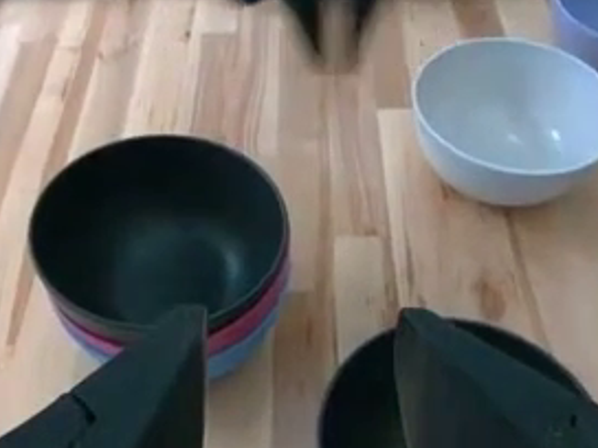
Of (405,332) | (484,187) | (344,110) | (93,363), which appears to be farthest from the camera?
(344,110)

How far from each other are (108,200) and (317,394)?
187 millimetres

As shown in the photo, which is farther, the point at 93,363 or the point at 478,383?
the point at 93,363

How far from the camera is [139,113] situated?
63.7cm

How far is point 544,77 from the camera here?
1.943ft

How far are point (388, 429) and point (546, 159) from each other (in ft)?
0.904

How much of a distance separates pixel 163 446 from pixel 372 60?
25.63 inches

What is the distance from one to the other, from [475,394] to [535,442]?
0.011 meters

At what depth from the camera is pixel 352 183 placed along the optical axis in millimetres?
588

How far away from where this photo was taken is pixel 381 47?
27.69 inches

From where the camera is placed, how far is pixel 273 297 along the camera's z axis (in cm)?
41.7

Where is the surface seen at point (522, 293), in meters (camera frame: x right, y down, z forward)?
(0.159, 0.050, 0.523)

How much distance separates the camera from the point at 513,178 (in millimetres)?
504

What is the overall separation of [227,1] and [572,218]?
0.413 m

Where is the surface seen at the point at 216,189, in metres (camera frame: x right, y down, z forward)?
(-0.056, -0.023, 0.479)

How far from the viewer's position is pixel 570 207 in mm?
574

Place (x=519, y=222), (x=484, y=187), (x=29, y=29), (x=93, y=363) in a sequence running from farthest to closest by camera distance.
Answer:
(x=29, y=29) > (x=519, y=222) > (x=484, y=187) > (x=93, y=363)

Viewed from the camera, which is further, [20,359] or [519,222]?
[519,222]

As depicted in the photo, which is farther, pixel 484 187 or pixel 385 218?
pixel 385 218

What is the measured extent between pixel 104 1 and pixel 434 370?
0.743 meters

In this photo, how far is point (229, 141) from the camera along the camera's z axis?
2.020 feet

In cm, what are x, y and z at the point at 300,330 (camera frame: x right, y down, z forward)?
(0.0, 7.4, 49.7)

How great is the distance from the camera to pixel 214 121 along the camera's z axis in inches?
24.88
